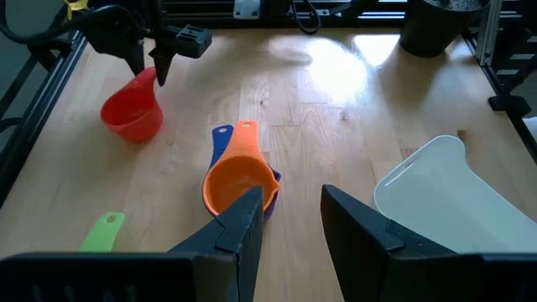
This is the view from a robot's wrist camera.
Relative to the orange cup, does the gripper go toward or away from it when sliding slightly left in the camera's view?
toward
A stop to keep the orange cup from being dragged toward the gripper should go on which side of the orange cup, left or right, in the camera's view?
right
